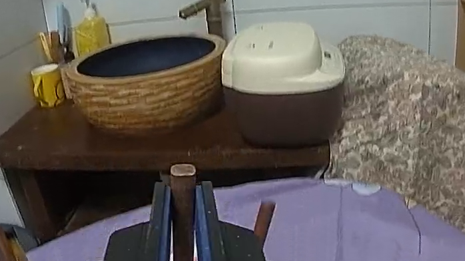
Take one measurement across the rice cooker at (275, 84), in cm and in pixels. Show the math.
True size ≈ 22.1 cm
Endpoints: (222, 84), (343, 84)
Size in pixels = 343 − 222 = 121 px
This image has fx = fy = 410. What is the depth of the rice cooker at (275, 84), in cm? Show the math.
Depth = focal length × true size ÷ size in pixels = 410 × 22.1 ÷ 121 = 74.9 cm
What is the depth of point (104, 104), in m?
0.835
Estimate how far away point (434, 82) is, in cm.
66.6
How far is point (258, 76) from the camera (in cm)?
69.4
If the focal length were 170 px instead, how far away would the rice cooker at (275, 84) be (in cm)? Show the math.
Depth = focal length × true size ÷ size in pixels = 170 × 22.1 ÷ 121 = 31.0 cm
